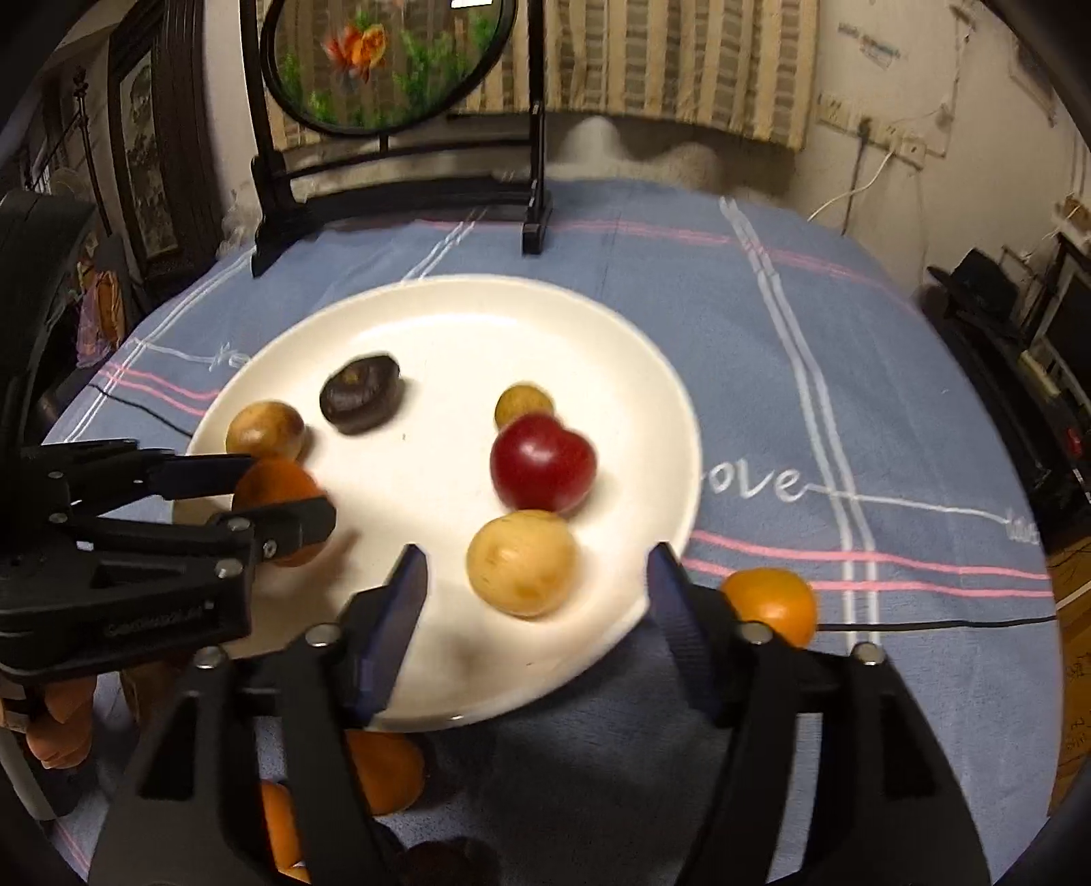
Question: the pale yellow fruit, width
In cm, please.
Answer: 3.9 cm

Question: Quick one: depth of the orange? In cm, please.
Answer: 14.6 cm

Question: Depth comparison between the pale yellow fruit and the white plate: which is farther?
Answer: the white plate

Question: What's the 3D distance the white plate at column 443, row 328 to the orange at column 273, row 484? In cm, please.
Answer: 14.8 cm

